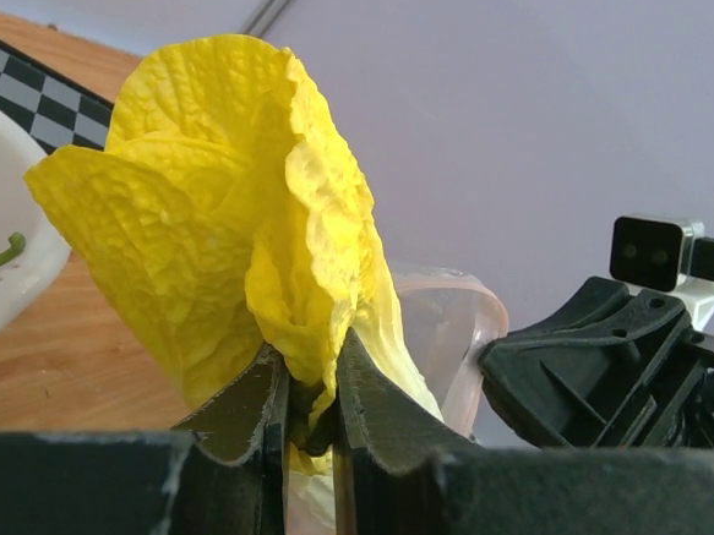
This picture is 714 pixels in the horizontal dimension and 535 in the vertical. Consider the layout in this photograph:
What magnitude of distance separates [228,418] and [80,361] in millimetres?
368

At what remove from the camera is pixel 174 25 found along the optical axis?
2.570ft

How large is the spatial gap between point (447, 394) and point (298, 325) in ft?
0.480

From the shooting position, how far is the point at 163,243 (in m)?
0.125

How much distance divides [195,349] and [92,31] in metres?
0.742

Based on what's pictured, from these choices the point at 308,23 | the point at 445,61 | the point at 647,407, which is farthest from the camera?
the point at 308,23

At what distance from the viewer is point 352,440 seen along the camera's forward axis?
74 millimetres

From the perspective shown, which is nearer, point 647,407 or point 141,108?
point 141,108

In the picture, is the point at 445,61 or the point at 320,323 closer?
the point at 320,323

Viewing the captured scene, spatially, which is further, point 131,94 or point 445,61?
point 445,61

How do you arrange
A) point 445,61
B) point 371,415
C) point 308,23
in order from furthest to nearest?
point 308,23 → point 445,61 → point 371,415

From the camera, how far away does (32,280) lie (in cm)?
23.2

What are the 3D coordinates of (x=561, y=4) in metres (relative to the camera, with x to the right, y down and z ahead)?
(0.262, -0.339, 0.700)

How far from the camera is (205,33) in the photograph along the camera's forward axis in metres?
0.841

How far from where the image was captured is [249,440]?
0.071 m

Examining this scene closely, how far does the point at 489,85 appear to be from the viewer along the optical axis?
74.7cm

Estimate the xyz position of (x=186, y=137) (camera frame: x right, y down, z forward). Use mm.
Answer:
(-42, -32, 128)

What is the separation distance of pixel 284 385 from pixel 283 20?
0.899 meters

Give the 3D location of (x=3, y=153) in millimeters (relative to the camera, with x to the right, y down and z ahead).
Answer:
(-198, -64, 281)

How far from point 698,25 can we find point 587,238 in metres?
0.272

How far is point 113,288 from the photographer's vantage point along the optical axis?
0.131 m

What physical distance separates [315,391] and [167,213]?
0.182ft

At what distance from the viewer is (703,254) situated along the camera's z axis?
0.305 meters
